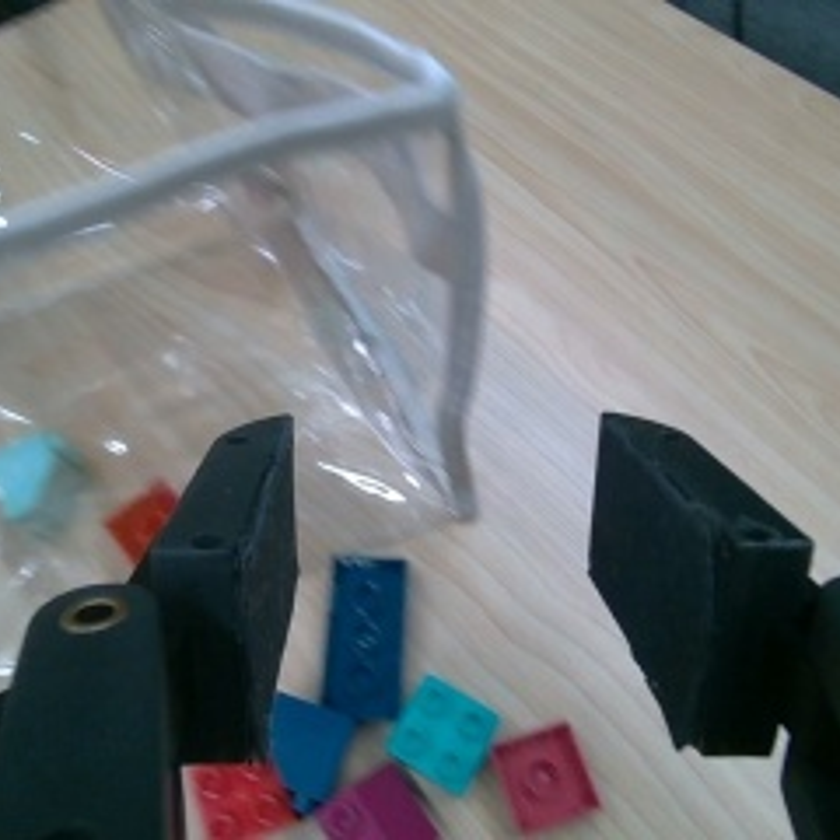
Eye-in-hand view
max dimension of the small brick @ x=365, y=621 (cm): 6
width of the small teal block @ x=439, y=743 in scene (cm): 3
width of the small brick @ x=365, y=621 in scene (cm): 3
